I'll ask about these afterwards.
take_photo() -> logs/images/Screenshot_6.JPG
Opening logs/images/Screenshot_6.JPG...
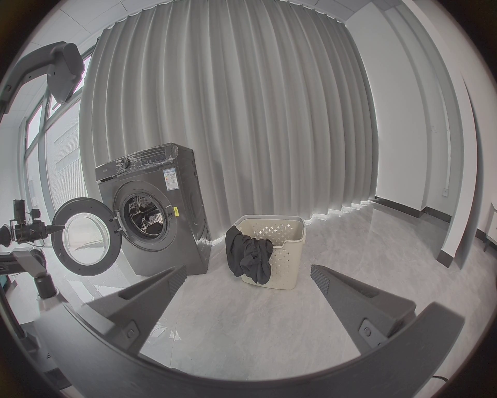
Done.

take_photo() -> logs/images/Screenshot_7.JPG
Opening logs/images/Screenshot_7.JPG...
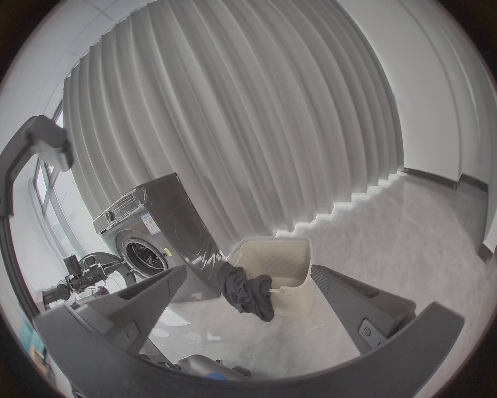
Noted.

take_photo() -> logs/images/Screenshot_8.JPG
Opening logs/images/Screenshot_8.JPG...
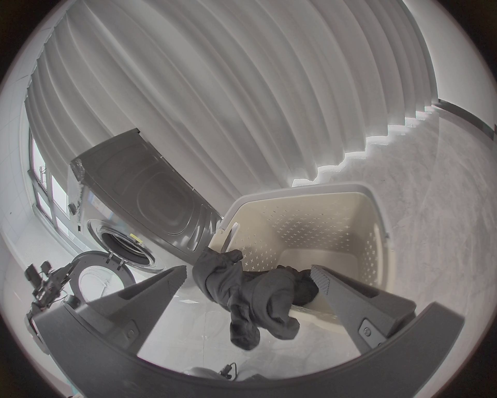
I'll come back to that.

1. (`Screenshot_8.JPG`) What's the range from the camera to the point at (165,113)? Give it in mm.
The depth is 555 mm.
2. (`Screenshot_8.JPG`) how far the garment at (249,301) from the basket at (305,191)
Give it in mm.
Best guess: 260 mm.
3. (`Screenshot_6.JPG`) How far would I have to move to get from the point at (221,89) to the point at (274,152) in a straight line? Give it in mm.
They're about 704 mm apart.
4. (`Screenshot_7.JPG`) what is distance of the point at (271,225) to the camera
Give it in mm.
About 1097 mm.
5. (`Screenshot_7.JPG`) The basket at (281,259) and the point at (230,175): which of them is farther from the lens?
It's the point at (230,175).
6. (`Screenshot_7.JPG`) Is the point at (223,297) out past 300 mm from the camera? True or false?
True
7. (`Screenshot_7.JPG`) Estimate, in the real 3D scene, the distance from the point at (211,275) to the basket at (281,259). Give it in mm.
Straight line: 484 mm.
